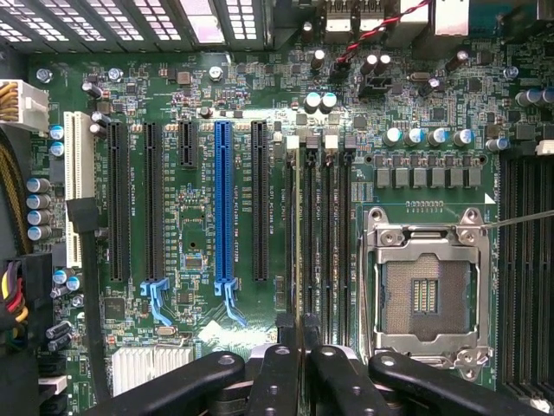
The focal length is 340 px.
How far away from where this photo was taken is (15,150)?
186 millimetres

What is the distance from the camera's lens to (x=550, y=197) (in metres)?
0.20

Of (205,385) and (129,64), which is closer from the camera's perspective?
(205,385)

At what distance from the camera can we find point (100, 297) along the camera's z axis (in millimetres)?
201

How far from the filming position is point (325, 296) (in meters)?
0.20

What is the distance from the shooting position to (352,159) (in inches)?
7.37

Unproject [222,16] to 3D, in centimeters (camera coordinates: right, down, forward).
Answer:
(-2.6, -9.4, 16.3)

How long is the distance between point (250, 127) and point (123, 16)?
82 mm

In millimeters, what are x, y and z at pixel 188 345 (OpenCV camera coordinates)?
(-52, 79, 201)

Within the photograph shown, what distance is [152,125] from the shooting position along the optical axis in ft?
0.63

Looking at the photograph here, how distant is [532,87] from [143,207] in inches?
9.40

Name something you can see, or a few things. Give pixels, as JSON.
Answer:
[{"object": "thin green ram", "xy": [298, 277]}]

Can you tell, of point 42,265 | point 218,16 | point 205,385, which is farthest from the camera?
point 42,265

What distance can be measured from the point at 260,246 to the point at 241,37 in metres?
0.12

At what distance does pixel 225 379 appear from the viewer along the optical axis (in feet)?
0.31

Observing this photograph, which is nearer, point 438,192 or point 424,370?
point 424,370

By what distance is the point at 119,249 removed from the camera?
0.20 metres

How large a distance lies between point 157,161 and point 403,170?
5.58 inches
